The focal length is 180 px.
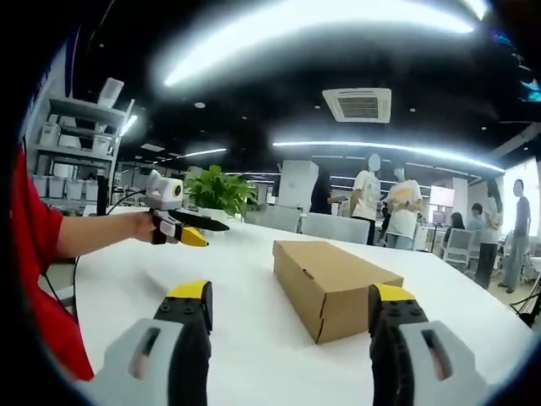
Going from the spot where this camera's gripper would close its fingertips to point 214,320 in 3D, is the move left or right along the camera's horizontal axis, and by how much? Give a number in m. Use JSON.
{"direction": "left", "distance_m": 0.116}

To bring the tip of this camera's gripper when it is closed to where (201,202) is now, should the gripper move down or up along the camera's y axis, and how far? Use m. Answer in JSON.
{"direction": "up", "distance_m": 0.071}

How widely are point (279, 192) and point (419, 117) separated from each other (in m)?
3.878

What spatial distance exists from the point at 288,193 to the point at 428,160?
4.029 metres

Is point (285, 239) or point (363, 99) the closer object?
point (285, 239)

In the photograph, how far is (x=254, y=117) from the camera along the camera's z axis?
3.075m

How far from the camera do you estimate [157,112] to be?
2.589 meters

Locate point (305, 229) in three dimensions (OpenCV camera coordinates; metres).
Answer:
(0.155, 0.156, 1.171)

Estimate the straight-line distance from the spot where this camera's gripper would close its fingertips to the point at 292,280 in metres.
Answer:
0.196

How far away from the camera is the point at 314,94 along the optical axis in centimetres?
221.2

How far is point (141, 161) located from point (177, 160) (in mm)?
1433

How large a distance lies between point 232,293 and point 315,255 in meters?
0.186

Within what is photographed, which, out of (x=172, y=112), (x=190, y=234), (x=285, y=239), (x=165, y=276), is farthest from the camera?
(x=172, y=112)

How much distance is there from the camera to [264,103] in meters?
2.588

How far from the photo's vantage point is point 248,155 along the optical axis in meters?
5.057

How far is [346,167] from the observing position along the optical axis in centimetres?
476.1

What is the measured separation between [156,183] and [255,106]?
9.642 feet

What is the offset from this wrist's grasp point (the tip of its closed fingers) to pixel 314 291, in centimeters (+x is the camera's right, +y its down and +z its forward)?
(3.2, 5.7, 8.5)

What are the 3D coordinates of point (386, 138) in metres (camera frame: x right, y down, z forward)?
(2.130, -1.384, 2.989)

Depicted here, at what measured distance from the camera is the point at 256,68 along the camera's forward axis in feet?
5.825

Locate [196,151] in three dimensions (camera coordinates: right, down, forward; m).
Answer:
(-2.626, -1.666, 4.830)

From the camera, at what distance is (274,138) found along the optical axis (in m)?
3.898

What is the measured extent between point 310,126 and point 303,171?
1834 mm

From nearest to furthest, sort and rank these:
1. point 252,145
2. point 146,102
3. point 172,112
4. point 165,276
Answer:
1. point 165,276
2. point 146,102
3. point 172,112
4. point 252,145

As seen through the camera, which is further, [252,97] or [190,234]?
[252,97]

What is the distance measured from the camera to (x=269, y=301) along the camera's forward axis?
1.001 feet
